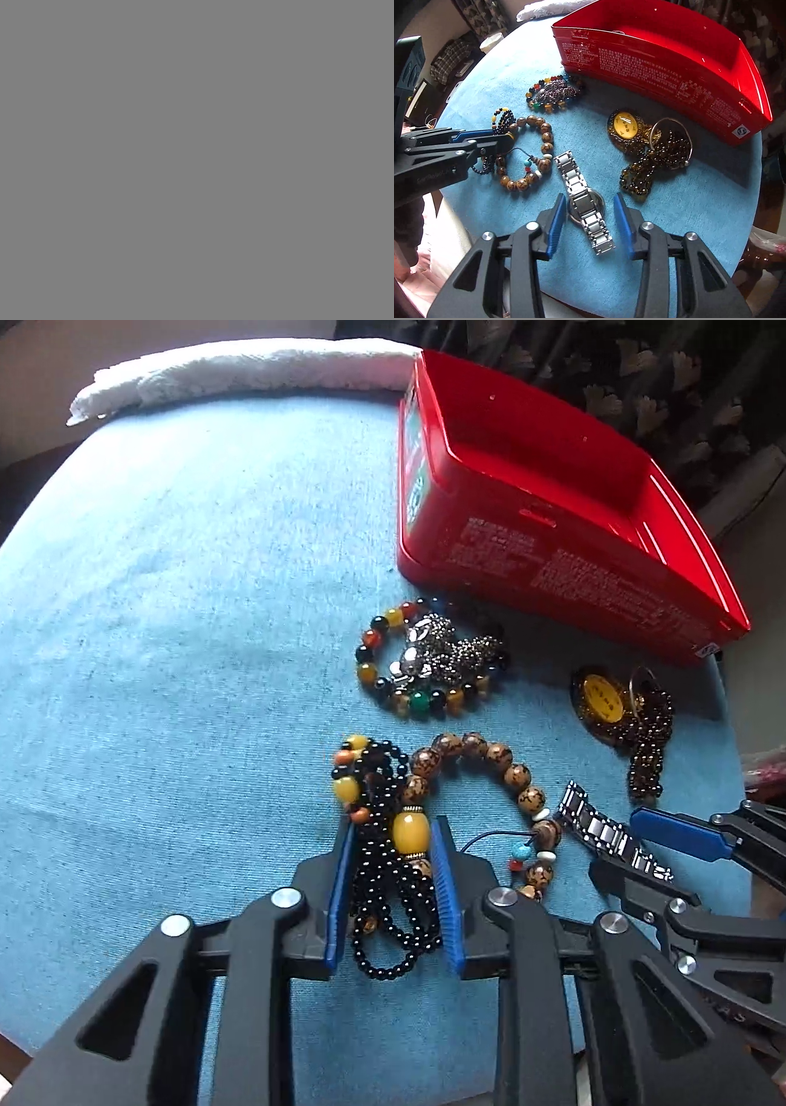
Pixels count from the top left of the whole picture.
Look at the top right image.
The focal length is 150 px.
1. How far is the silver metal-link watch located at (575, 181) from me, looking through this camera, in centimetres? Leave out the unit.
12.4
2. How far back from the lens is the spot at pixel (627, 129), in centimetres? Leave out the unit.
13.1
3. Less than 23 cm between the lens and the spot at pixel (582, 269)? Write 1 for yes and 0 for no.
1
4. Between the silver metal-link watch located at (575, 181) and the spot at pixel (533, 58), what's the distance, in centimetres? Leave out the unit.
20.8
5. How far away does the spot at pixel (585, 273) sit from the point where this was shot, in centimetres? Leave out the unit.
10.4
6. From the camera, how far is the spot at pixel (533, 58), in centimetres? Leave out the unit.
19.4
